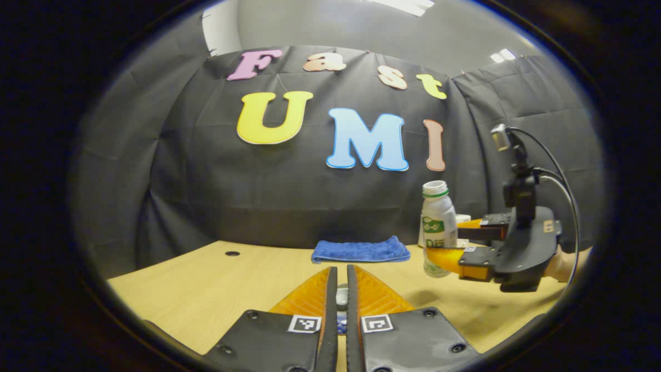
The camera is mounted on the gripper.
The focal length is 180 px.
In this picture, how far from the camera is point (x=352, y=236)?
720 millimeters.
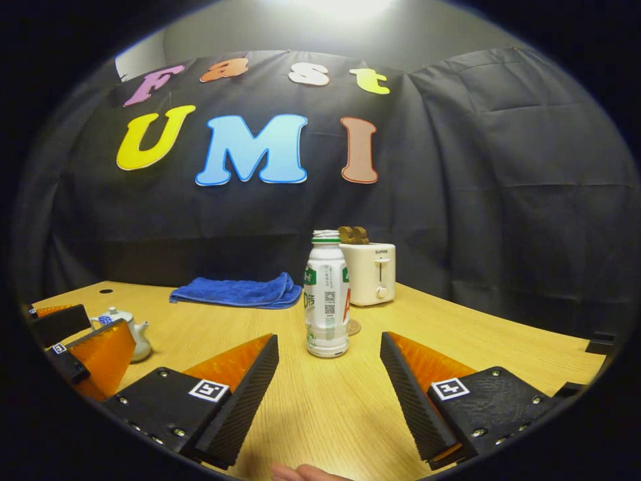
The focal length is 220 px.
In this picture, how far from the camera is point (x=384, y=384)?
195 millimeters.
